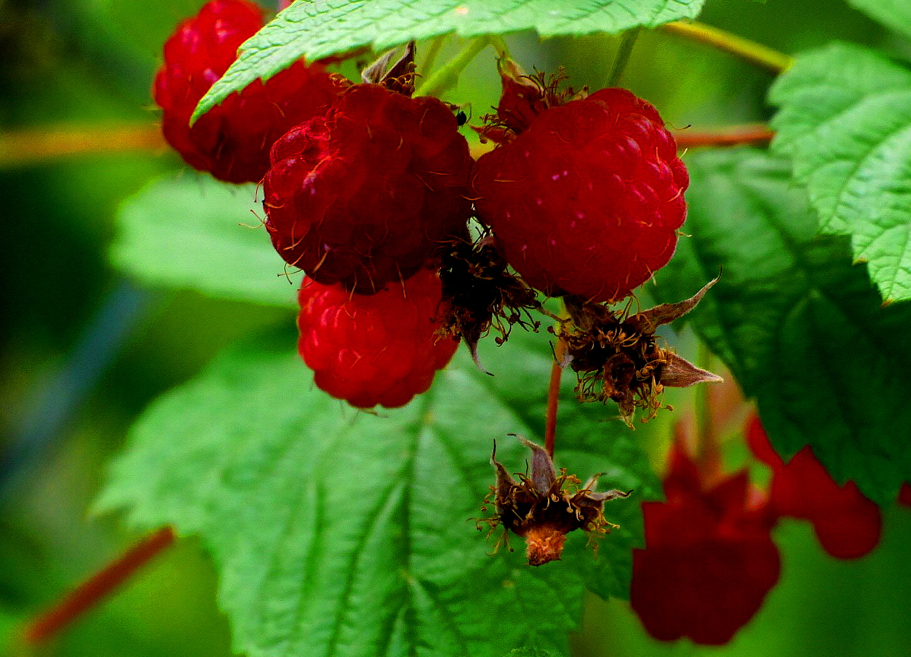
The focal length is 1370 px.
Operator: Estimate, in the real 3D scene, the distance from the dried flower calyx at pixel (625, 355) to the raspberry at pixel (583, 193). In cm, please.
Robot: approx 1 cm
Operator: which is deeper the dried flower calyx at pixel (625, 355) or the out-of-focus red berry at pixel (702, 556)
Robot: the out-of-focus red berry
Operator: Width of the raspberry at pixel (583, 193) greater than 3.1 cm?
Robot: Nope
